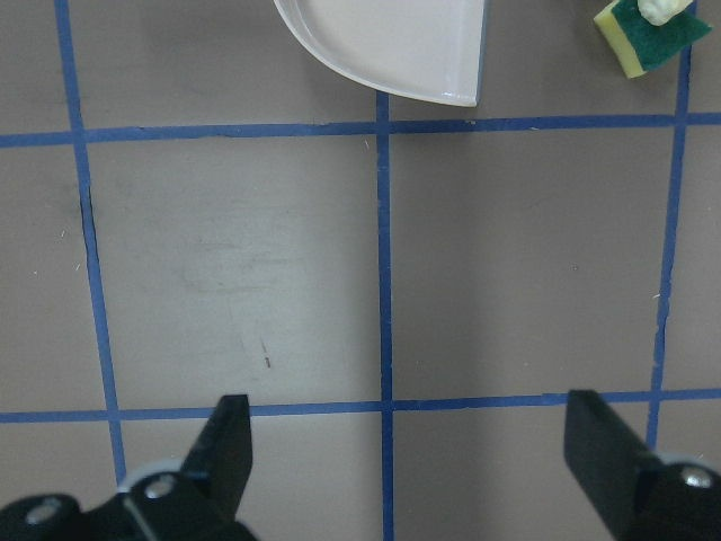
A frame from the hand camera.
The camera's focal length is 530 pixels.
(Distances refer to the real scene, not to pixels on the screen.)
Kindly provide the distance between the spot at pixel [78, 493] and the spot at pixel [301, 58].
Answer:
42.9 cm
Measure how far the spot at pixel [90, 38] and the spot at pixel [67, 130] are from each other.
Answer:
7.2 cm
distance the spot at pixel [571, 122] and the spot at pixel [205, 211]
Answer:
30.3 cm
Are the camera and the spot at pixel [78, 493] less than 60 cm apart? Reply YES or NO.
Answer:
YES
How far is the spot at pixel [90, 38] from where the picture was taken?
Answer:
39.9 cm
